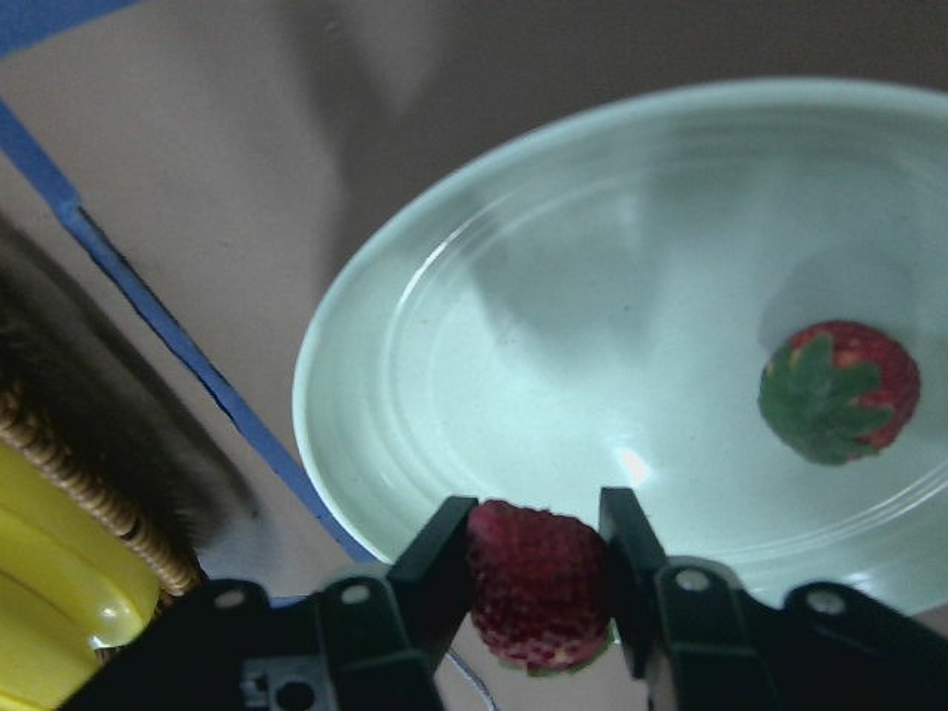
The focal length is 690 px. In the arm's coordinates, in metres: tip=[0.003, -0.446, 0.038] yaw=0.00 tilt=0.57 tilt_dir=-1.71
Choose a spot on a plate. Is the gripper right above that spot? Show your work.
Plate: at (557, 329)
Going straight down, the gripper lands at: (541, 406)
Error right in the image ≈ 0.003 m
Error up in the image ≈ 0.028 m
Image right, in the arm's axes = (cos(yaw), sin(yaw)) = (cos(0.00), sin(0.00)) = (1.000, 0.000)
Image up, in the arm's axes = (-sin(yaw), cos(yaw)) = (0.000, 1.000)
Move = error right × image right + error up × image up = 0.003 × (1.000, 0.000) + 0.028 × (0.000, 1.000) = (0.003, 0.028) m
Goal = tip + move = (0.003, -0.446) + (0.003, 0.028) = (0.006, -0.418) m
Length of the move = √(0.003² + 0.028²) = 0.028 m
Lined up (within 0.02 m)? 0.028 ≥ 0.02, so no
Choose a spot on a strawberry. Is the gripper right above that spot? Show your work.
Strawberry: at (840, 385)
Going straight down, the gripper lands at: (541, 406)
Error right in the image ≈ 0.061 m
Error up in the image ≈ 0.034 m
Image right, in the arm's axes = (cos(yaw), sin(yaw)) = (cos(0.00), sin(0.00)) = (1.000, 0.000)
Image up, in the arm's axes = (-sin(yaw), cos(yaw)) = (0.000, 1.000)
Move = error right × image right + error up × image up = 0.061 × (1.000, 0.000) + 0.034 × (0.000, 1.000) = (0.061, 0.034) m
Goal = tip + move = (0.003, -0.446) + (0.061, 0.034) = (0.064, -0.412) m
Length of the move = √(0.061² + 0.034²) = 0.070 m
Lined up (within 0.02 m)? 0.070 ≥ 0.02, so no
